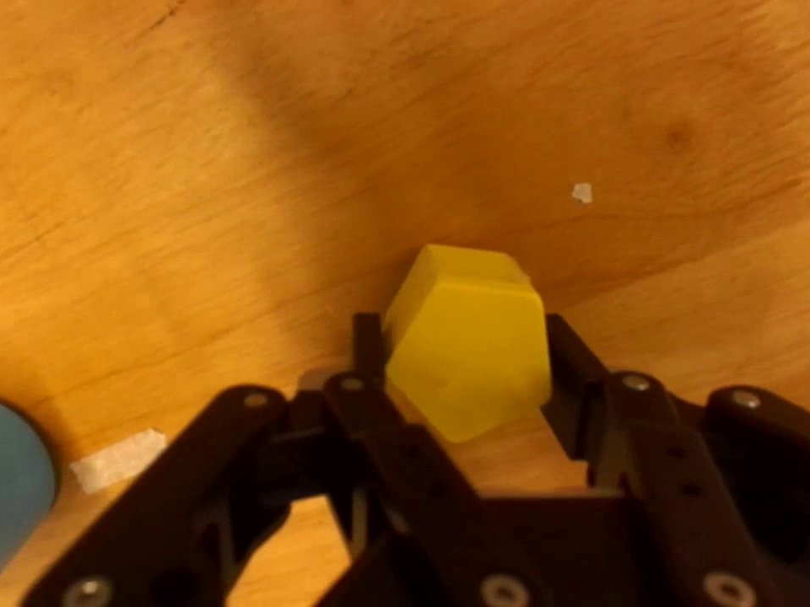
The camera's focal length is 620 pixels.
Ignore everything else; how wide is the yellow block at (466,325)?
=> About 3.5 cm
